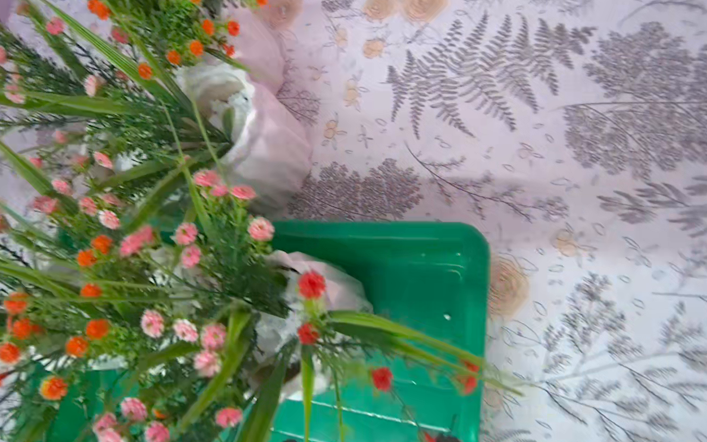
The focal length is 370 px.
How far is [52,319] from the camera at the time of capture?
17.5cm

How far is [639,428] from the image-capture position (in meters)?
0.20

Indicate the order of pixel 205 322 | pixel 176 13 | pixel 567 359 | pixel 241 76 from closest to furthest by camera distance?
pixel 205 322, pixel 567 359, pixel 176 13, pixel 241 76

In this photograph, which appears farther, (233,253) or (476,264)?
(476,264)

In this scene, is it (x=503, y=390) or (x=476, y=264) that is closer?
(x=476, y=264)

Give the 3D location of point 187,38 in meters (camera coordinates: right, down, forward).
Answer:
(-0.109, -0.111, 0.258)

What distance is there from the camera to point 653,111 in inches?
9.75

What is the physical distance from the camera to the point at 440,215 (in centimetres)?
28.3

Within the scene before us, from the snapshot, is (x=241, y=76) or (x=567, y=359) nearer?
(x=567, y=359)

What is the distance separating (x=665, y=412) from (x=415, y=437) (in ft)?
0.51

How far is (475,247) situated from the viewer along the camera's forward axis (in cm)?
20.9

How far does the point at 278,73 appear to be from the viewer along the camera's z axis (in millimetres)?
365

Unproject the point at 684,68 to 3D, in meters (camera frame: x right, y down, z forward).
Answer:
(0.224, -0.095, 0.248)

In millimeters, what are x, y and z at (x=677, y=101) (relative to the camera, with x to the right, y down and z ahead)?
(218, -73, 244)

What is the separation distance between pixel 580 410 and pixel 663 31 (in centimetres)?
24.9

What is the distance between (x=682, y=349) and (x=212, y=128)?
334 mm

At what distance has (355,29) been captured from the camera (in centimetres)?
35.6

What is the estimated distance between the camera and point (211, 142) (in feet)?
0.84

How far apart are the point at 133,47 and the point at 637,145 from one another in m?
0.35

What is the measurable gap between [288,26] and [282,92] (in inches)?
2.64

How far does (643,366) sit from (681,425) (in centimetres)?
3.5

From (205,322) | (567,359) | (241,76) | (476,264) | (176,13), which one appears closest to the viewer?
(205,322)

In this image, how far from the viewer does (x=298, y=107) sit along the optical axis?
359 mm
